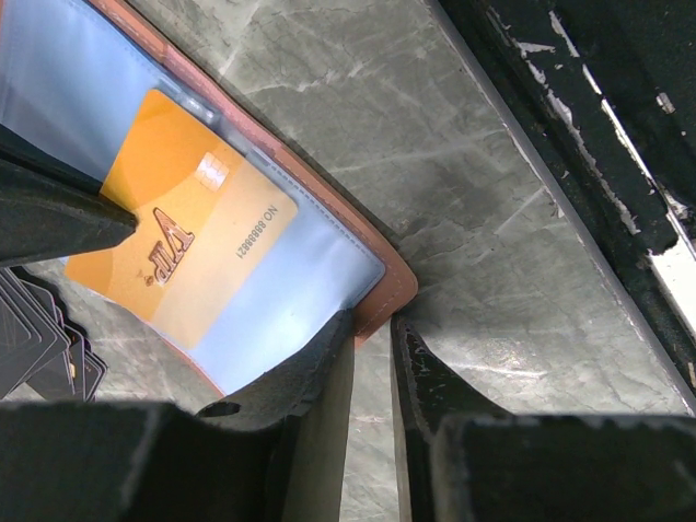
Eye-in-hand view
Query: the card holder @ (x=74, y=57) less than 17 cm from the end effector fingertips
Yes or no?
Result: yes
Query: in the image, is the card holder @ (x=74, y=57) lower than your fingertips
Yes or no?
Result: no
